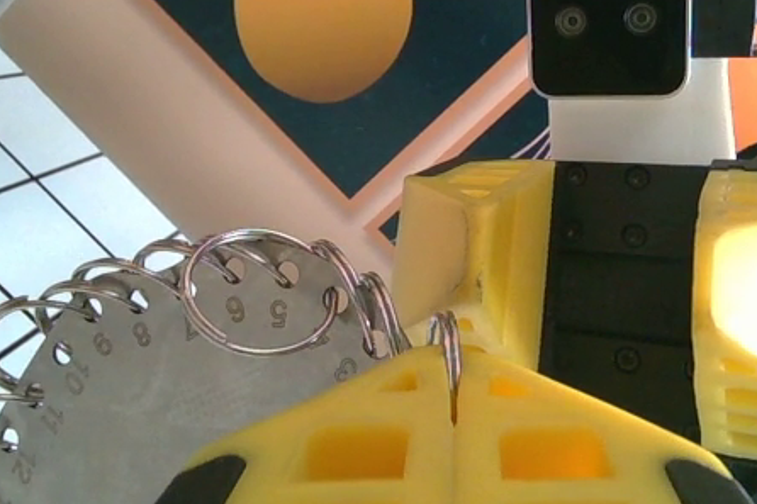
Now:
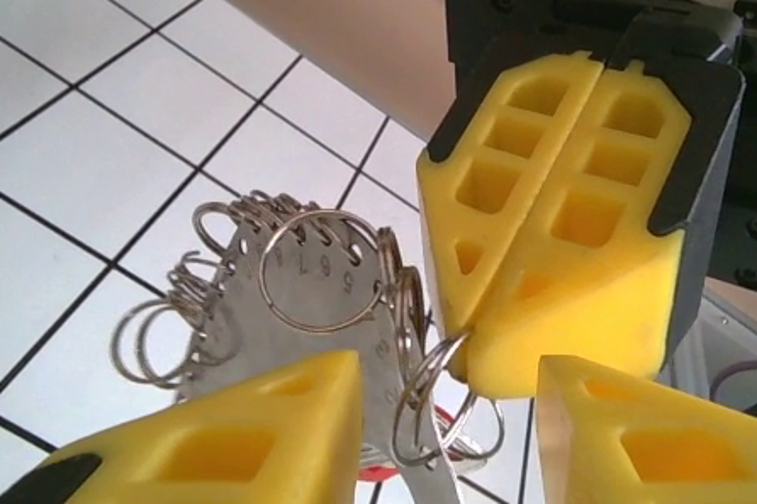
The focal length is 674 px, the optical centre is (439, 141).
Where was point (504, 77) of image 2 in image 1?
moved
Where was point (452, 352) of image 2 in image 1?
moved
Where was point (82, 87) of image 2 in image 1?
out of view
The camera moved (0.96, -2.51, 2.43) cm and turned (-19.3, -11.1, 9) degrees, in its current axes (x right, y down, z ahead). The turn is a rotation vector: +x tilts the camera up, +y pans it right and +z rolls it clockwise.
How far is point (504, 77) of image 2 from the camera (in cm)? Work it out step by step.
Same point in image 1: it moved, so can't triangulate
Depth ~ 13.9 cm
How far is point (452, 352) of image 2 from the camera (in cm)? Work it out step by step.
Same point in image 1: it moved, so can't triangulate
Depth ~ 10.6 cm
